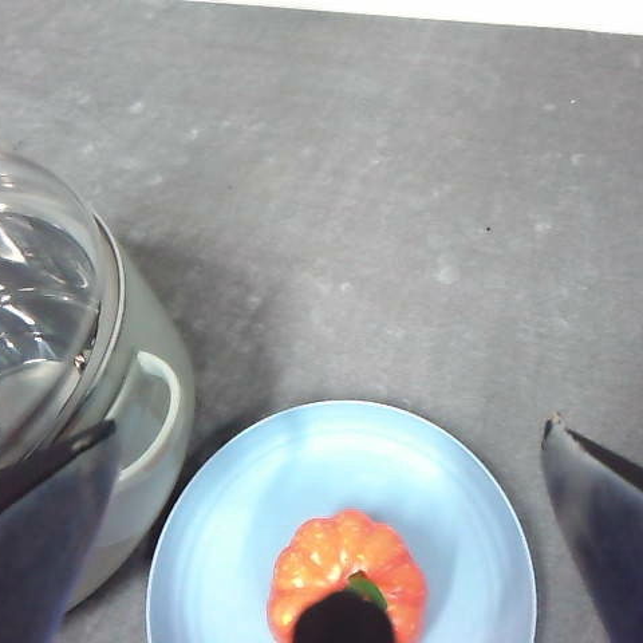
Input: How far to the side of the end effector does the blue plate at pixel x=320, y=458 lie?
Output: 0.007 m to the left.
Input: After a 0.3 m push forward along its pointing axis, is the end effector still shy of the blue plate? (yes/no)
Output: No.
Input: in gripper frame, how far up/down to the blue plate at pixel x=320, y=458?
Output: 0.142 m down.
